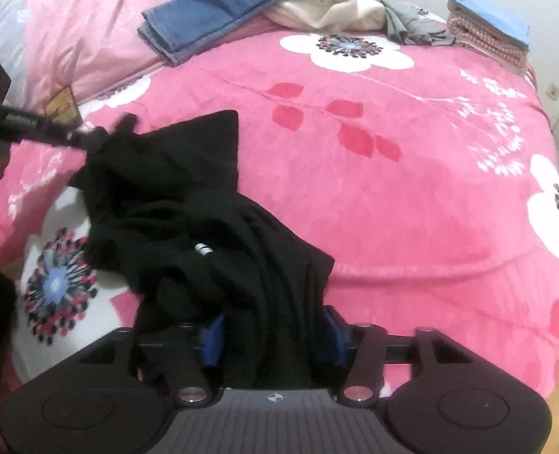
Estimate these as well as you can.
In this photo, of the surface at (415, 158) and the surface at (332, 114), the one closer to the camera is the surface at (415, 158).
Between the surface at (439, 48) and the surface at (74, 371), the one lying at greater depth is the surface at (439, 48).
Of the surface at (169, 171) and the surface at (147, 82), the shallower in depth is the surface at (169, 171).
From the viewpoint of this photo, the surface at (459, 129) is 31 cm away.
The surface at (74, 371) lies at a distance from the surface at (147, 82) of about 51 cm.
In the real scene, the surface at (459, 129) and the surface at (332, 114) are separated by 17 cm, point to point.
